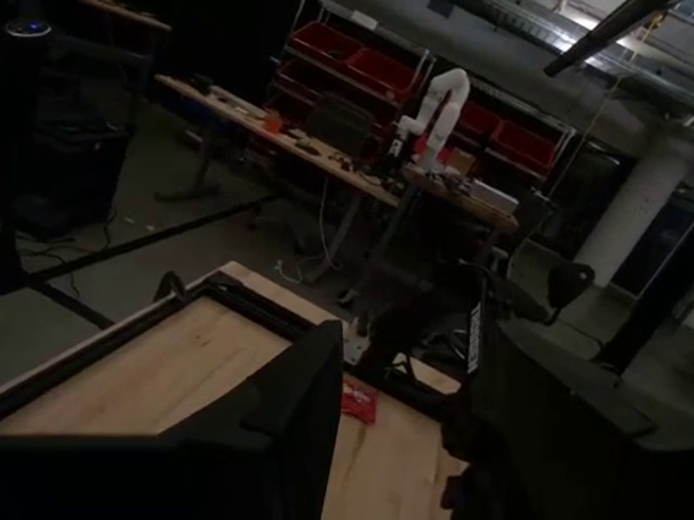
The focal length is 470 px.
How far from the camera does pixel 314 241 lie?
3701 millimetres

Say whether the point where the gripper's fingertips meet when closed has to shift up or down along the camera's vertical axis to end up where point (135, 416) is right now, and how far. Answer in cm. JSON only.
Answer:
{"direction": "down", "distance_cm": 18.5}

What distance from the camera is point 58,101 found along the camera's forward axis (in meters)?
2.563

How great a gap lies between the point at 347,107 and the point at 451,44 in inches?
79.78

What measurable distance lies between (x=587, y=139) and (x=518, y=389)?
5.597 m

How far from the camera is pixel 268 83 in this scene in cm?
394.3

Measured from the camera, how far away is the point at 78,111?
99.83 inches

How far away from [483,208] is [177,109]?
3.132m

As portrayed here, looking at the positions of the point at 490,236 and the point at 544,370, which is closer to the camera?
the point at 544,370

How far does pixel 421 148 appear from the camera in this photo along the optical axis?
9.468 feet

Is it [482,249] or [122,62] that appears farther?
[122,62]

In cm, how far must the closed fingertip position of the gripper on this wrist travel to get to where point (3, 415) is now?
62.1

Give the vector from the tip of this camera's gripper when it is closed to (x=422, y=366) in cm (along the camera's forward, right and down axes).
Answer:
(95.5, 15.7, 22.4)

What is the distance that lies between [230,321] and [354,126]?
9.515ft

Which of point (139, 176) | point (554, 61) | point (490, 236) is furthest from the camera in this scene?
point (554, 61)

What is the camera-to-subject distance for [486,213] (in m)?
2.857

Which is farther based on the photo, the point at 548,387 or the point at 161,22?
the point at 161,22

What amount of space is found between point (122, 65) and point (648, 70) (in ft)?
15.864

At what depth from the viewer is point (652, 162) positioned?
4813 millimetres

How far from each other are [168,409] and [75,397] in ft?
0.370

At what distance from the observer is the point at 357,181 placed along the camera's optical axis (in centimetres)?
303.3

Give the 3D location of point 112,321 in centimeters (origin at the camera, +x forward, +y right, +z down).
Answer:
(202.2, -98.2, 25.8)

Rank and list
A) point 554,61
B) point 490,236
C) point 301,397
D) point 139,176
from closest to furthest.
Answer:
1. point 301,397
2. point 490,236
3. point 139,176
4. point 554,61

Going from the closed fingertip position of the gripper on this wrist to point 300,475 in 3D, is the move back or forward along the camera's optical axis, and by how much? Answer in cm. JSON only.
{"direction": "back", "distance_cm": 4.0}

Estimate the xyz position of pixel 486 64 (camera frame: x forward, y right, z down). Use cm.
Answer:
(488.2, 148.4, -208.2)

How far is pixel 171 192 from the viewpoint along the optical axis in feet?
11.308

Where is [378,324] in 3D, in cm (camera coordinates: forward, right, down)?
(94.6, 6.4, 13.0)
